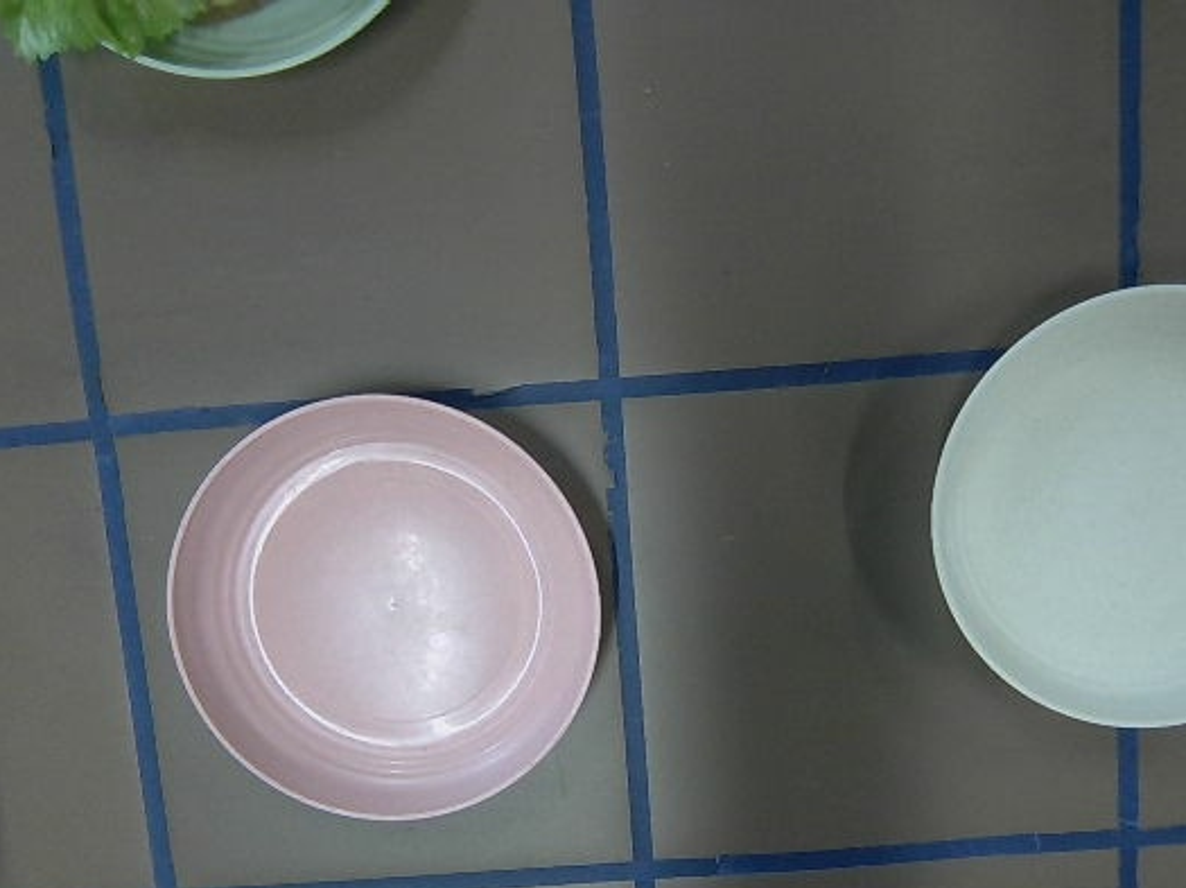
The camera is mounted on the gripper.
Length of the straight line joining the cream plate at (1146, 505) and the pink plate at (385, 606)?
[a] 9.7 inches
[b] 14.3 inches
[b]
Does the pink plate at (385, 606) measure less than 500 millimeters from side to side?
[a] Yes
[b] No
[a]
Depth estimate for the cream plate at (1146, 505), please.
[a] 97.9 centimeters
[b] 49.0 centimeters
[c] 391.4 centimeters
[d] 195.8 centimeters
[b]
